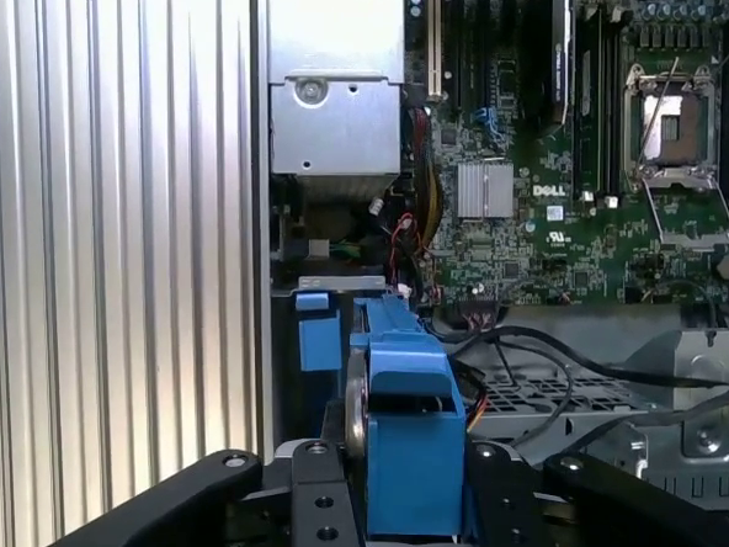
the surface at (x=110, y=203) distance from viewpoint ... 391 mm
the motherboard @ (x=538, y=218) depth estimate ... 393 mm
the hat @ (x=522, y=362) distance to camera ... no hat visible
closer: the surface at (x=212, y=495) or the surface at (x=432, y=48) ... the surface at (x=212, y=495)
